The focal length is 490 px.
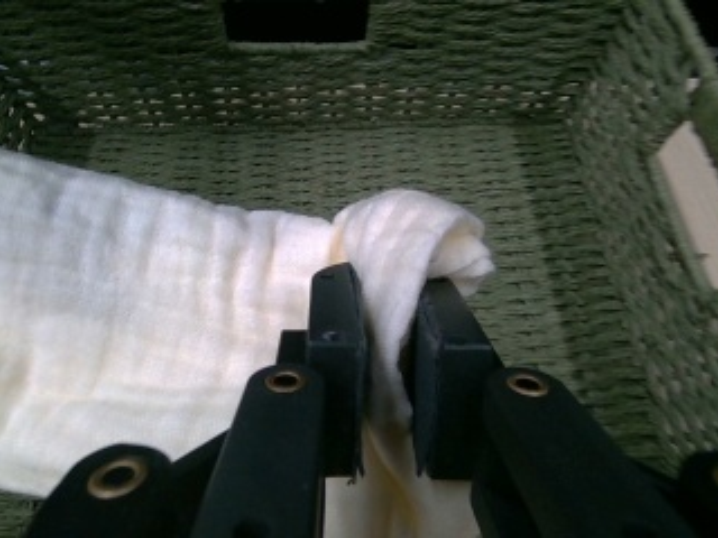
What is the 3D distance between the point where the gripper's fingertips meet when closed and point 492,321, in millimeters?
189

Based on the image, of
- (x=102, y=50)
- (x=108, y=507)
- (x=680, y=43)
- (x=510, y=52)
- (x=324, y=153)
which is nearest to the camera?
(x=108, y=507)

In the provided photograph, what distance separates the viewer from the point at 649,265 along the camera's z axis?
0.869 feet

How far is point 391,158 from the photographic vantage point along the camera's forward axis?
0.335 meters

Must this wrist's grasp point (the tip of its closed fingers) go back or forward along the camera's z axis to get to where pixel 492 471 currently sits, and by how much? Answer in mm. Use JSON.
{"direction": "back", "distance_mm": 44}

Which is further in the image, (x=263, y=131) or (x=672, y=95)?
(x=263, y=131)

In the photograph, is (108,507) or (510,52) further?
(510,52)

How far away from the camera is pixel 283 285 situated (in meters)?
0.090

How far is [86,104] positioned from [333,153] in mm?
166

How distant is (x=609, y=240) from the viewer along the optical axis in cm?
30.3

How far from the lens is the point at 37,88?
29.1cm

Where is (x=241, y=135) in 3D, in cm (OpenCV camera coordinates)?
(-8.3, -9.3, 33.6)

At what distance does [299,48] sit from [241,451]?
0.278 meters

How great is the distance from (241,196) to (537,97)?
0.688ft

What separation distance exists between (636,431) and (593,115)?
191 millimetres

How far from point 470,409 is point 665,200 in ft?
0.755

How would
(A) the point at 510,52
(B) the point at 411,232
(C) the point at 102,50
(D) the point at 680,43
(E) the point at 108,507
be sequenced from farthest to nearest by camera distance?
(A) the point at 510,52, (C) the point at 102,50, (D) the point at 680,43, (B) the point at 411,232, (E) the point at 108,507

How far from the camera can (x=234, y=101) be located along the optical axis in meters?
0.318

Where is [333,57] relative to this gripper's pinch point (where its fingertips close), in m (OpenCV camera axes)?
(-0.018, -0.134, 0.179)

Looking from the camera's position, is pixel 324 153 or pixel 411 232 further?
pixel 324 153

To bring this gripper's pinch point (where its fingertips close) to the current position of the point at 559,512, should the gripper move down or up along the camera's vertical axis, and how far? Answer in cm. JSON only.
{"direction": "down", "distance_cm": 1.7}

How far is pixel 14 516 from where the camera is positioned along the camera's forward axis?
22.0 cm

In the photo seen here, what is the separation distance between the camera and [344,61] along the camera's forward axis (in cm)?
29.6

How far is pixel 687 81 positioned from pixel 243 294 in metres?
0.246

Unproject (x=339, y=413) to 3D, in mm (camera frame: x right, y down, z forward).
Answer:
(-3, 22, 73)

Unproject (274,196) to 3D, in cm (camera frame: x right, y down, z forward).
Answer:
(-5.5, -4.7, 31.5)

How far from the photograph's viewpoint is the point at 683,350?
0.241 metres
